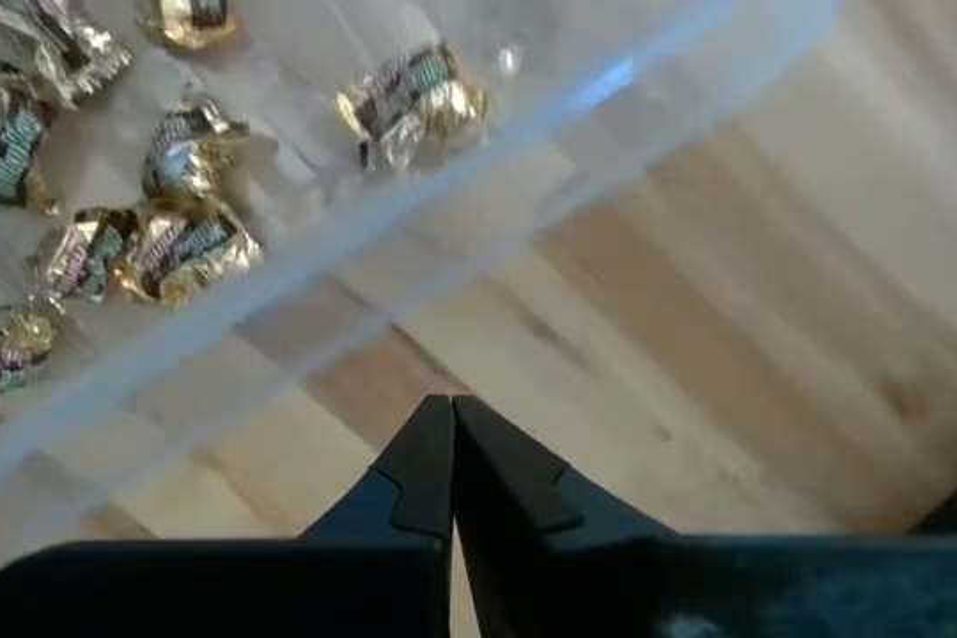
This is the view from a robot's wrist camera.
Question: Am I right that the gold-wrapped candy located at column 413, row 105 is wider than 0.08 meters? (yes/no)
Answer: No

